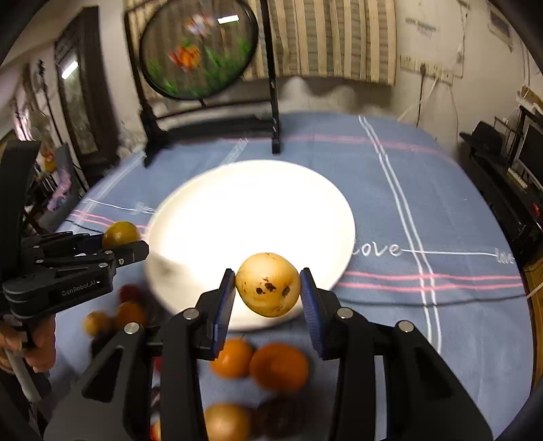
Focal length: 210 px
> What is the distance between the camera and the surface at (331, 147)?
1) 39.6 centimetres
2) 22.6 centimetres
1
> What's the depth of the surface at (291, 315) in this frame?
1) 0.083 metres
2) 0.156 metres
2
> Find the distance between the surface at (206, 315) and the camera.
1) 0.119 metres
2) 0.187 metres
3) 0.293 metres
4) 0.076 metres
4
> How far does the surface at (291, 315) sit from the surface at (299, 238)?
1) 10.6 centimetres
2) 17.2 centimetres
1
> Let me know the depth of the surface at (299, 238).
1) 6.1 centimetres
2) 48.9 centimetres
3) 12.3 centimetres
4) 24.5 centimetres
4
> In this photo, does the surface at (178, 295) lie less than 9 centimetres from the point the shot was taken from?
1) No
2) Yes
1
